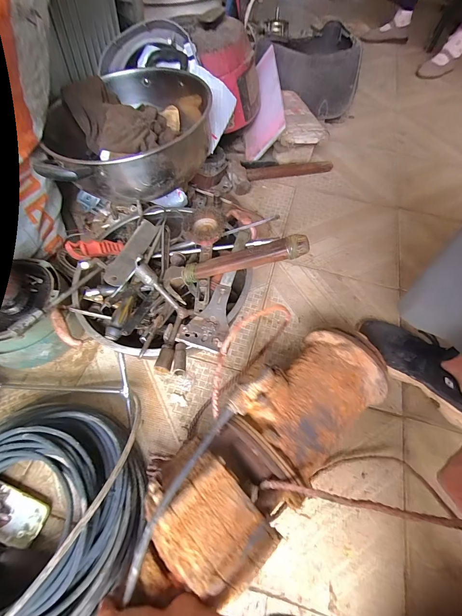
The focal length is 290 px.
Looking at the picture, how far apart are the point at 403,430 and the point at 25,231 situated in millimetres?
829

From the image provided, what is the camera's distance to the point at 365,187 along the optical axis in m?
0.94

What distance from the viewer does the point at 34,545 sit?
0.42 meters

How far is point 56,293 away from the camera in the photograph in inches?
19.76

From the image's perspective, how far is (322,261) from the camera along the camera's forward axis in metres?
0.75

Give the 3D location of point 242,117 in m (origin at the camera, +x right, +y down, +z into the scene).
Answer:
(0.036, -0.582, 0.881)

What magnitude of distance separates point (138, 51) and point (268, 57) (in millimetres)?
560

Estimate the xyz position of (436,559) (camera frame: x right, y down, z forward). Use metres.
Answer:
(0.313, 0.383, 0.439)

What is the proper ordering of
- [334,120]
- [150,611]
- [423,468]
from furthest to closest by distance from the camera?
[334,120] → [423,468] → [150,611]

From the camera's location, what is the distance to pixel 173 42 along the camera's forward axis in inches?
27.47

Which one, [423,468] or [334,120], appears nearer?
[423,468]

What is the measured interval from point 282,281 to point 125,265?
0.36 m

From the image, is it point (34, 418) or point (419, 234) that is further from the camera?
point (419, 234)

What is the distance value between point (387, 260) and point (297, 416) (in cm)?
54.8

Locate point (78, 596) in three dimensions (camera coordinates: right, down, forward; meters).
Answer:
(-0.188, 0.357, 0.355)

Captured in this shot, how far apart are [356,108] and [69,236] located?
1.31 m

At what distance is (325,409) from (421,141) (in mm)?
1291

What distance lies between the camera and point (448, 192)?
969mm

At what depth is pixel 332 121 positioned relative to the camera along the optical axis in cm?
117.4

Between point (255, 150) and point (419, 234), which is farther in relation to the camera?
point (255, 150)

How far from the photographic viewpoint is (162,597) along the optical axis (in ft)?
1.07

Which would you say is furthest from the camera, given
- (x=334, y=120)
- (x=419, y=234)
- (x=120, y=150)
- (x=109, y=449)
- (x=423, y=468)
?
(x=334, y=120)

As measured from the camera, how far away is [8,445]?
0.41 meters
